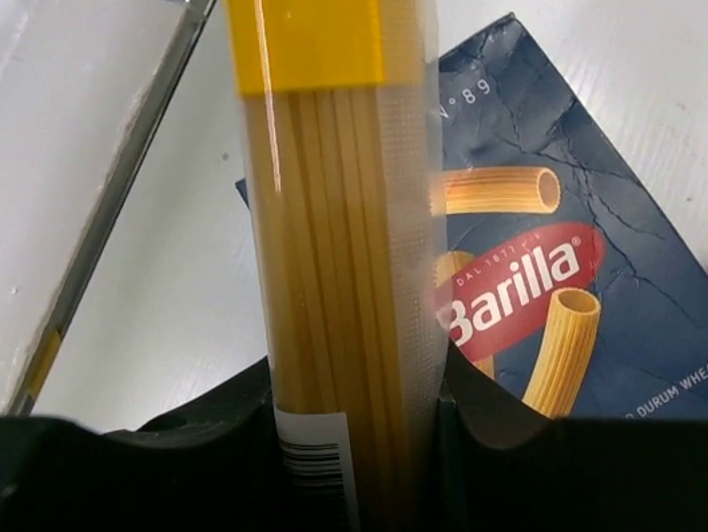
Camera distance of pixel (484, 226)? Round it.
20 centimetres

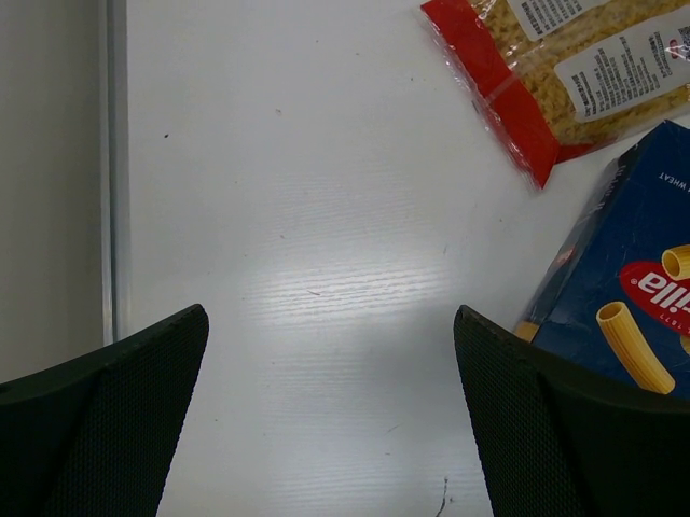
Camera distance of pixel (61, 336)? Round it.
40 centimetres

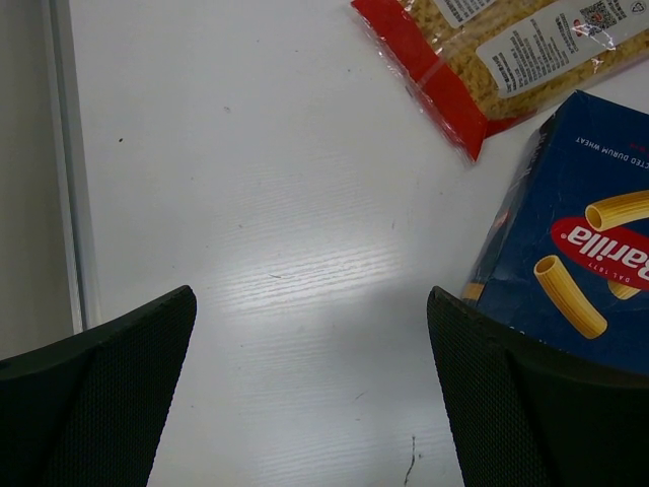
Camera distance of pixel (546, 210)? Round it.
27 centimetres

